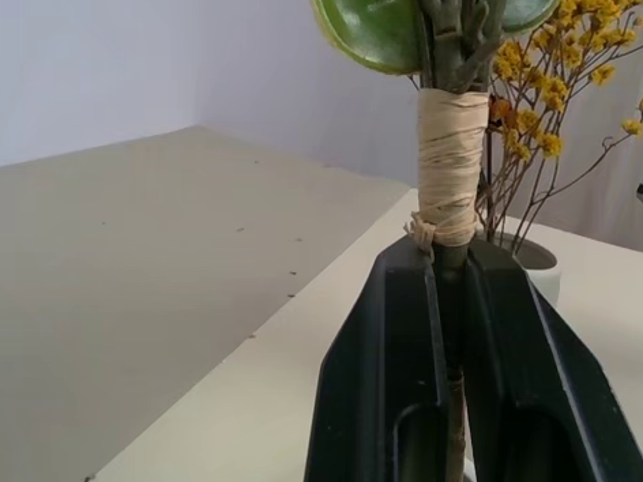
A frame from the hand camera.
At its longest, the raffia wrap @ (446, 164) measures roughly 0.025 metres.
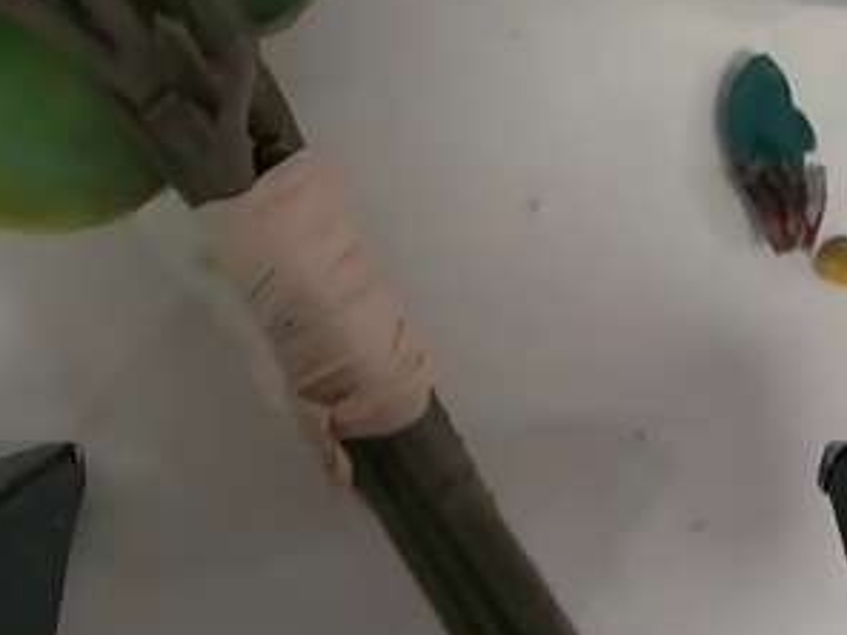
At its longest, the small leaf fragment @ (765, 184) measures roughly 0.024 metres.
